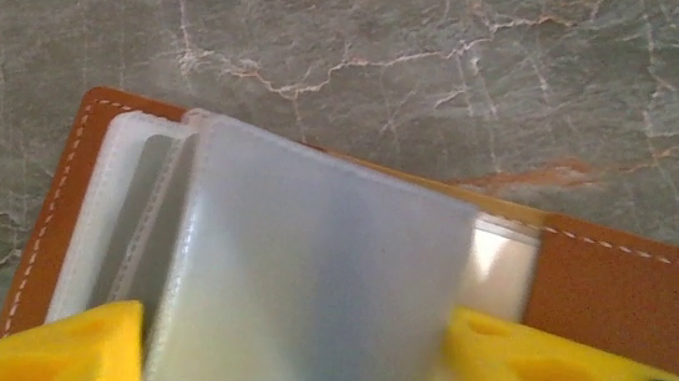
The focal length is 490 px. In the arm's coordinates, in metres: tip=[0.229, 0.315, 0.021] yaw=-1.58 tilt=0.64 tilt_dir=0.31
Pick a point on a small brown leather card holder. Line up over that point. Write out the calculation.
Small brown leather card holder: pixel (611, 286)
Spot straight below the gripper: (287, 328)
Error right in the picture ≈ 0.059 m
Error up in the picture ≈ 0.009 m
Picture right, in the arm's axes = (cos(yaw), sin(yaw)) = (cos(-1.58), sin(-1.58)) = (-0.009, -1.000)
Picture up, in the arm's axes = (-sin(yaw), cos(yaw)) = (1.000, -0.009)
Move = error right × picture right + error up × picture up = 0.059 × (-0.009, -1.000) + 0.009 × (1.000, -0.009) = (0.008, -0.059) m
New position = tip + move = (0.229, 0.315) + (0.008, -0.059) = (0.237, 0.256) m
Distance to move = √(0.008² + (-0.059)²) = 0.060 m
Already lined up (within 0.02 m)? 0.060 ≥ 0.02, so no
